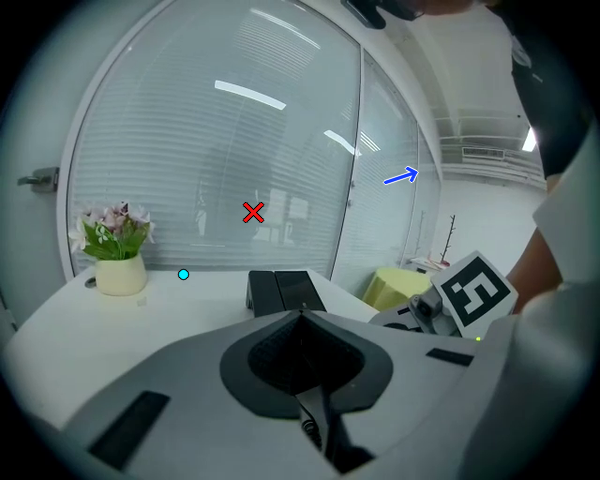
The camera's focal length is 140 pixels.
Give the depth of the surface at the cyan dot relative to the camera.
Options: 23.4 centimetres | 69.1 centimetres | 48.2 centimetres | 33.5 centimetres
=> 33.5 centimetres
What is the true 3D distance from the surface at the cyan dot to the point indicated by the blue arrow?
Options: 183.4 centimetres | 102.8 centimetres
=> 183.4 centimetres
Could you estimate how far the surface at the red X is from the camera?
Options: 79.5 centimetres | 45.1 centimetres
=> 45.1 centimetres
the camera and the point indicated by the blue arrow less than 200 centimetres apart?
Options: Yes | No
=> Yes
